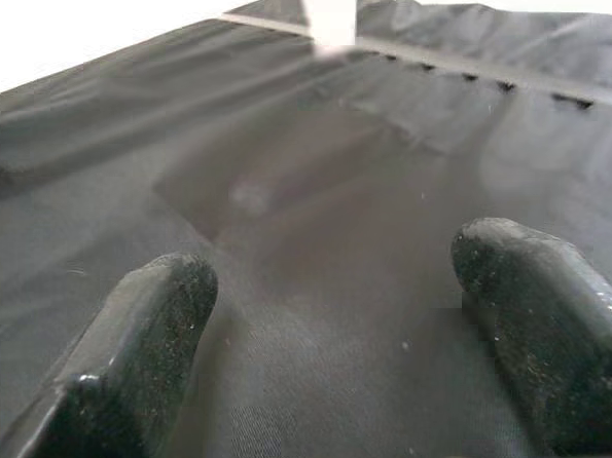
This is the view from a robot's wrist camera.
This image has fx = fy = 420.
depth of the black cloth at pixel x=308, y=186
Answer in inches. 6.4
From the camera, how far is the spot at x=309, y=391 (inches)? 3.9
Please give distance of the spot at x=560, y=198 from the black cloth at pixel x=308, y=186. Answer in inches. 3.3
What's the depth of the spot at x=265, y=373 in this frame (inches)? 4.1
